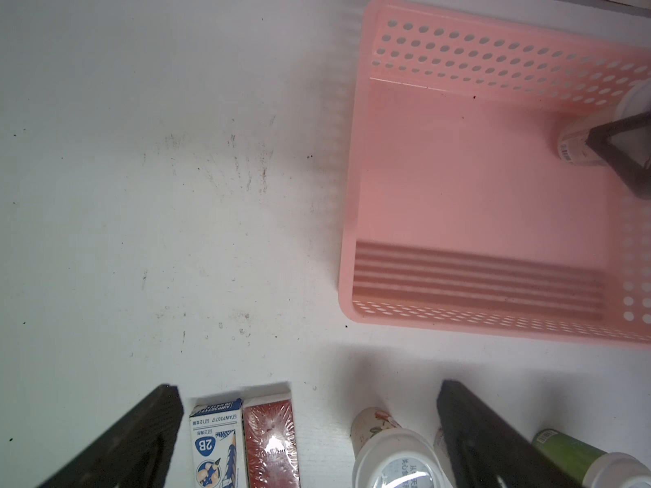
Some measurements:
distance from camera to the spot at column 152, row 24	28.5 centimetres
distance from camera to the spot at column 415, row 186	31.1 centimetres
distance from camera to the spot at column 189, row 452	26.1 centimetres
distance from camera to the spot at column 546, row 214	33.0 centimetres
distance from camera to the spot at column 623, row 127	25.3 centimetres
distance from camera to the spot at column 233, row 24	29.7 centimetres
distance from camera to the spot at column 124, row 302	26.2 centimetres
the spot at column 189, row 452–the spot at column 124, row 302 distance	15.1 centimetres
